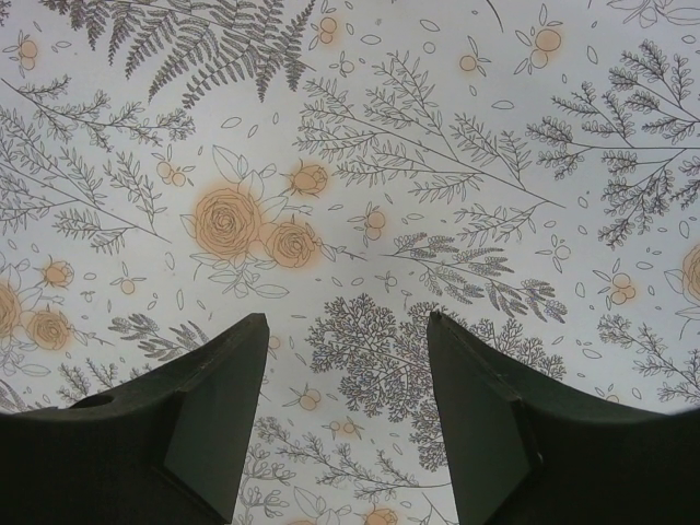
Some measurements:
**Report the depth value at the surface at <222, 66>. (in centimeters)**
24.2 centimeters, roughly.

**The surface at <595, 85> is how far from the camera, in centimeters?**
I'd estimate 22.6 centimeters.

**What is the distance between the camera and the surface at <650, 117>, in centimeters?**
I'd say 22.6 centimeters.

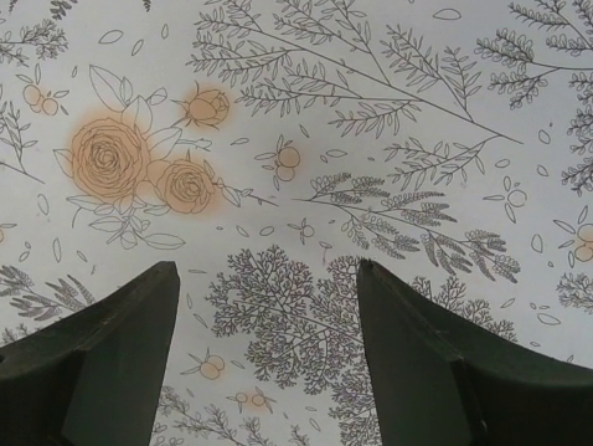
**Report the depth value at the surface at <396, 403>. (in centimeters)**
10.8 centimeters, roughly.

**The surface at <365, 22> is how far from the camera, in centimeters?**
I'd estimate 21.3 centimeters.

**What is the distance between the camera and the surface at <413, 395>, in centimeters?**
I'd say 9.4 centimeters.

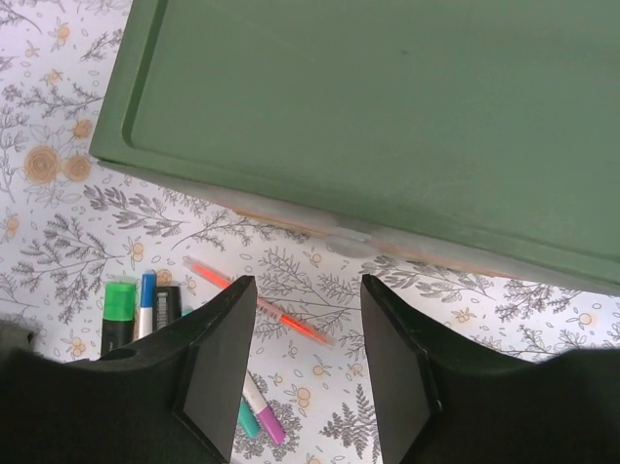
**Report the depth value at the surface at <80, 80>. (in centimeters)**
38.5 centimeters, roughly.

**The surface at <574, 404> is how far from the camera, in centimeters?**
I'd estimate 3.4 centimeters.

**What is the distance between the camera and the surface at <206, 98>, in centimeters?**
I'd say 12.6 centimeters.

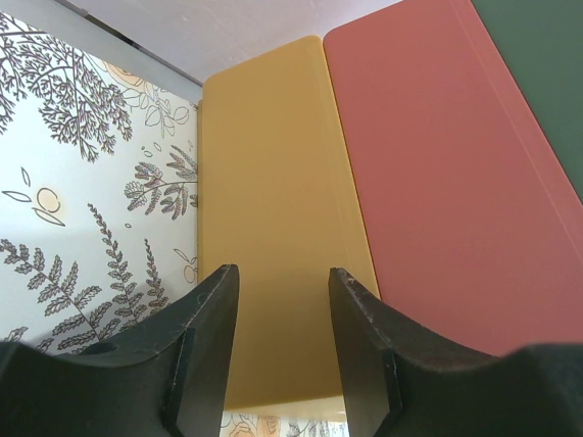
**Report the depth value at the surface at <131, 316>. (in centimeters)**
13.1 centimeters, roughly.

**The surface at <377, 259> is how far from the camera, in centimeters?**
I'd estimate 15.3 centimeters.

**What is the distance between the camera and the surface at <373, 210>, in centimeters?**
I'd say 16.3 centimeters.

